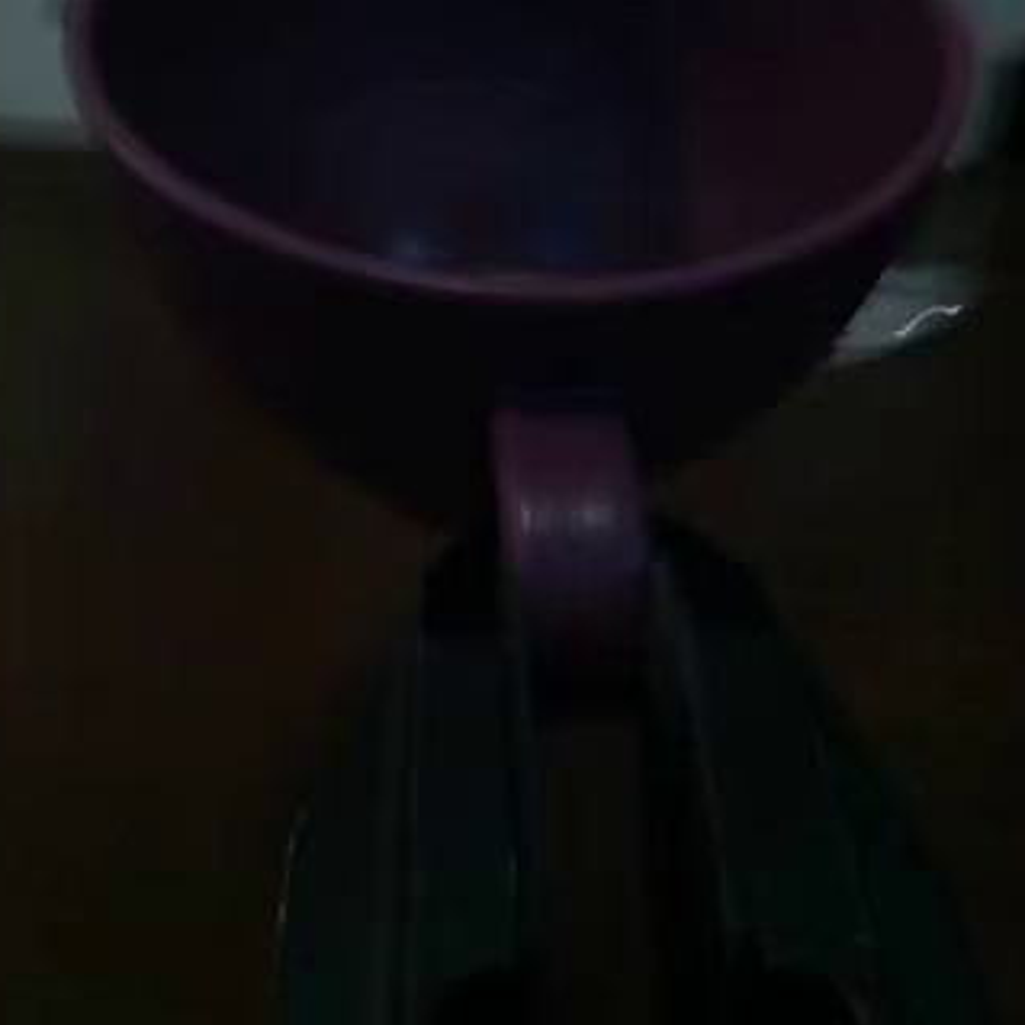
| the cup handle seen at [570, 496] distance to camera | 9.3 cm |
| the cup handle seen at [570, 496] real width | 1.0 cm |
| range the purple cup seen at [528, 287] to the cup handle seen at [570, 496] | 1.5 cm |
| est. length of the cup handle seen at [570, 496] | 2.3 cm |
